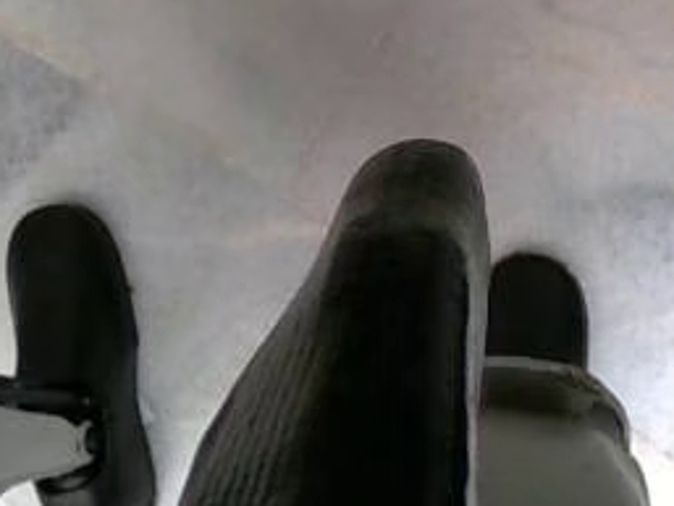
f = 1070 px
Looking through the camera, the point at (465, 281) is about 7.6 centimetres away.
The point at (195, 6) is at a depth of 66.1 centimetres.
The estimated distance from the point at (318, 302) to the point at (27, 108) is 65.3 centimetres.
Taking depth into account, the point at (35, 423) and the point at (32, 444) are 1.0 centimetres apart.
